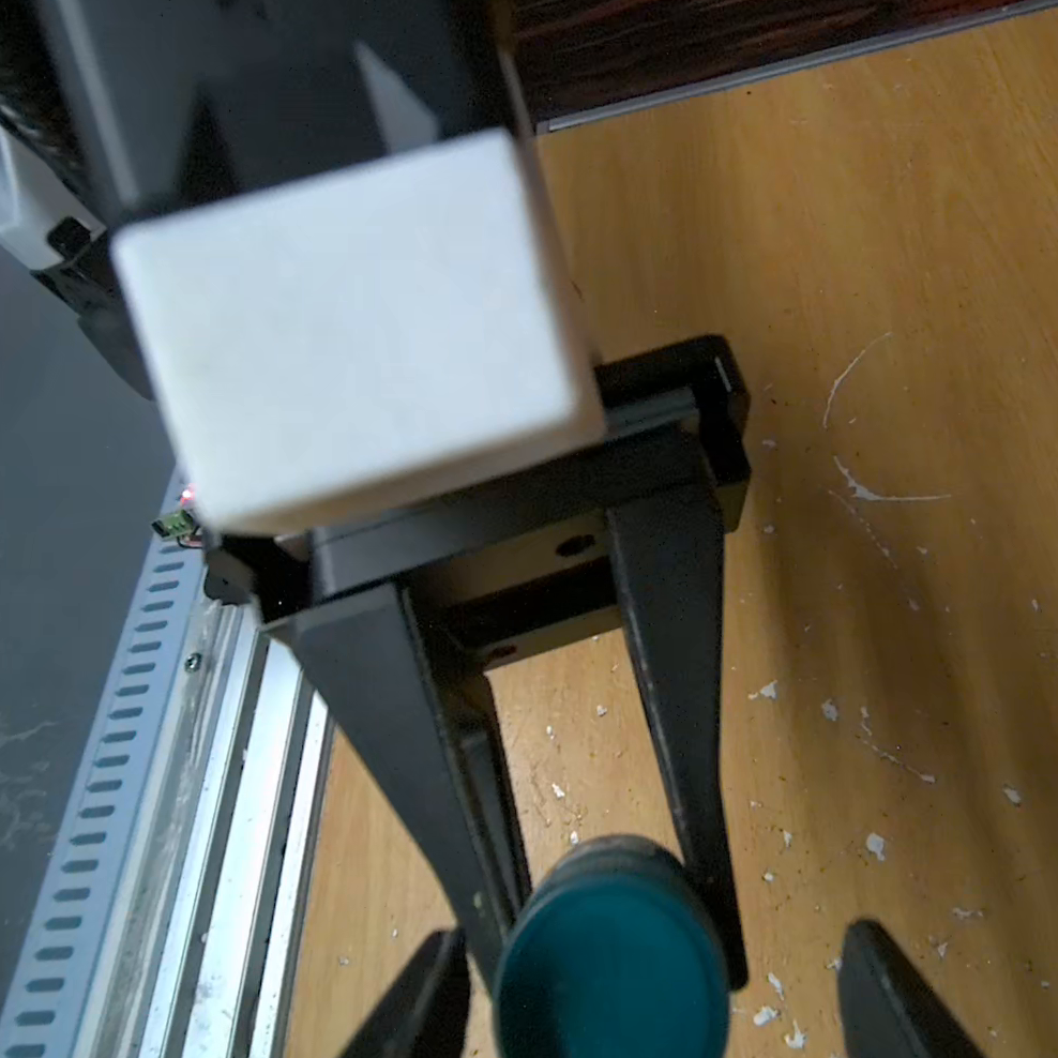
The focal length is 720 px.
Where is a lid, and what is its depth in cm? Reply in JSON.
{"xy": [611, 1029], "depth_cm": 9.5}
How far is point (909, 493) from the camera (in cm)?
32.9
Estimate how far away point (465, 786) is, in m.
0.124
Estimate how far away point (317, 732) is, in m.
0.341
